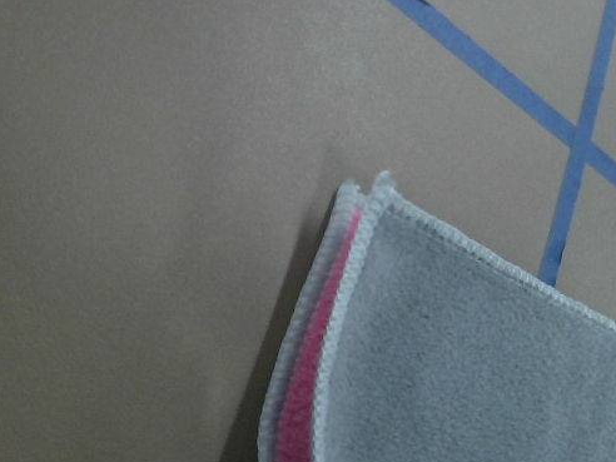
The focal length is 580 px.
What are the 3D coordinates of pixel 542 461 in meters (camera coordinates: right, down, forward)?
(0.084, 0.082, 0.211)

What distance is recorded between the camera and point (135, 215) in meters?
0.149

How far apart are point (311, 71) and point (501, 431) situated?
0.450ft

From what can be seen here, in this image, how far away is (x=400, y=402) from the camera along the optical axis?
183mm

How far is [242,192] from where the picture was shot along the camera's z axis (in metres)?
0.164

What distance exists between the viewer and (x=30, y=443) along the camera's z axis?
134 mm

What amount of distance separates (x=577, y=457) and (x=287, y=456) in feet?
0.408

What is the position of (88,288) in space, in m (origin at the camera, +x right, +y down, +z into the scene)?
(-0.054, 0.014, 0.142)

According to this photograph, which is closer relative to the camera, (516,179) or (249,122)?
(249,122)

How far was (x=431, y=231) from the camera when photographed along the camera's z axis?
0.193m

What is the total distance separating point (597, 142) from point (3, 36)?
22.2 centimetres

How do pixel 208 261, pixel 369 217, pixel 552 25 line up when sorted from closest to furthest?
pixel 208 261 → pixel 369 217 → pixel 552 25

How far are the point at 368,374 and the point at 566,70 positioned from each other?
15.2 cm

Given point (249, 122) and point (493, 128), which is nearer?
point (249, 122)

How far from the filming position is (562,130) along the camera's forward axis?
23.3 centimetres

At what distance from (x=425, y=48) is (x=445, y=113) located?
23 mm

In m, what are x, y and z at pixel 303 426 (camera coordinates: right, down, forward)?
(-0.001, 0.054, 0.160)

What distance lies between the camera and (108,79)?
5.81 inches

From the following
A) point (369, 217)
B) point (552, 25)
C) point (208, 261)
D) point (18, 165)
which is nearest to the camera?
point (18, 165)

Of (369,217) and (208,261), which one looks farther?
(369,217)

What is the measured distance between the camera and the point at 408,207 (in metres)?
0.190

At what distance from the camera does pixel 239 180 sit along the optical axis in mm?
164

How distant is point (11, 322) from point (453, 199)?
0.459 feet
